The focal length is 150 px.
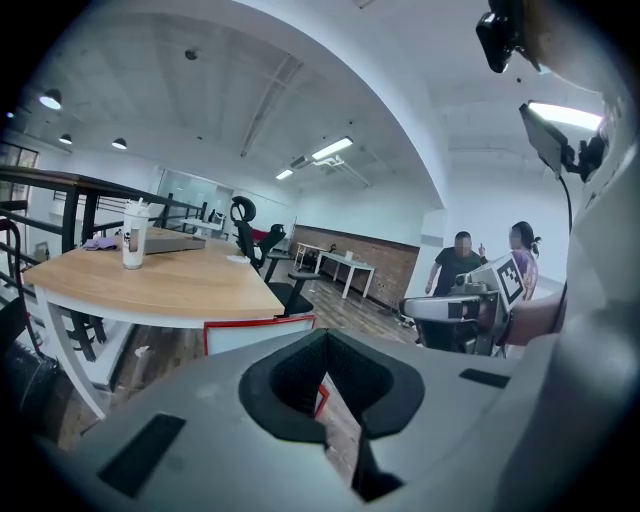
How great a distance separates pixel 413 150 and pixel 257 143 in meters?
4.676

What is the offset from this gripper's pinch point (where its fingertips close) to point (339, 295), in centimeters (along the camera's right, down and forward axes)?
(33.0, 79.8, 302.3)

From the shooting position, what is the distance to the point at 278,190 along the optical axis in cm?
598.8

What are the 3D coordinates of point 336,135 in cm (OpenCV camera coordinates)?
(29.1, -270.0, 288.4)

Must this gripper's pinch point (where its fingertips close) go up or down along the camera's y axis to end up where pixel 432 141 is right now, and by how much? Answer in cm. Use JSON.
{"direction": "up", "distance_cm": 157.0}

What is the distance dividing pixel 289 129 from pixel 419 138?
3.190m

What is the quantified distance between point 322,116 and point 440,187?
8.468 ft

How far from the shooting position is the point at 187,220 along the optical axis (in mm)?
2093

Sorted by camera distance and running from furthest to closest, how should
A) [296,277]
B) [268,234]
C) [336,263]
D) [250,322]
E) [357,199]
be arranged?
[336,263] > [357,199] > [268,234] > [296,277] > [250,322]

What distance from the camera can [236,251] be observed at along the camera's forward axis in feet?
3.281

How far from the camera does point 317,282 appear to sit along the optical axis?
144.21 inches

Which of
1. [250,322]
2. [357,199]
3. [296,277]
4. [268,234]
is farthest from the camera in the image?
[357,199]

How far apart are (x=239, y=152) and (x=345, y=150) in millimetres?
4214

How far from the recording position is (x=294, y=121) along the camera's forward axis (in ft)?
8.939

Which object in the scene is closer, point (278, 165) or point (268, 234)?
point (268, 234)

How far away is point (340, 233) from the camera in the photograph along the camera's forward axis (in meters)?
4.373

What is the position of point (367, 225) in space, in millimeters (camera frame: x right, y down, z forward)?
(1078, -734, 3601)

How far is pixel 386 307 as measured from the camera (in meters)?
2.990

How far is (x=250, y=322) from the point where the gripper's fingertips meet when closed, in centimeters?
38.2

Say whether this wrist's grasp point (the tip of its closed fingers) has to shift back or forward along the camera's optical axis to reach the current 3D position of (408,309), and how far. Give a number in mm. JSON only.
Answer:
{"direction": "forward", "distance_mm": 65}

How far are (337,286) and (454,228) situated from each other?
109.36 inches

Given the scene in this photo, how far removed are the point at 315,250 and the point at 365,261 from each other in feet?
5.510

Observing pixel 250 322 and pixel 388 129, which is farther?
pixel 388 129

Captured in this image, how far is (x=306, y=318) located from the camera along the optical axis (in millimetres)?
518

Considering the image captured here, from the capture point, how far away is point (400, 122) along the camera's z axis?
97.7cm

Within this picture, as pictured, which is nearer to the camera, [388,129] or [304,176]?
[388,129]

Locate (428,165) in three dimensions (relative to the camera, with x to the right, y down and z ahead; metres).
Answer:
(1.245, -1.069, 1.432)
